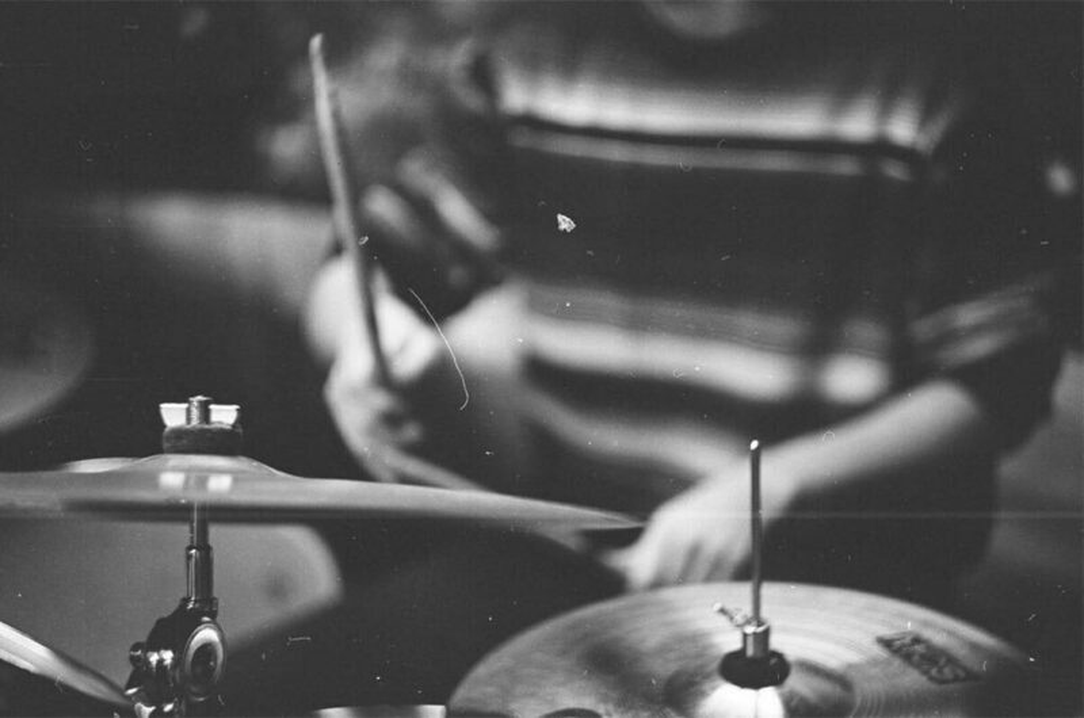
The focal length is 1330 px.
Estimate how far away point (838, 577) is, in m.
0.838
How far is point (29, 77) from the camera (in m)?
0.834
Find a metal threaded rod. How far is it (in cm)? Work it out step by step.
Pixel: (756, 527)
Edge pixels: (755, 442), (758, 623)
Size in pixels = √((758 - 755)² + (623 - 442)²) = 181 px
Physical size ≈ 11.5 cm
Distance = focal length × physical size / size in pixels = 1330 × 11.5 / 181 = 84.5 cm
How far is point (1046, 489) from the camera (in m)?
0.844
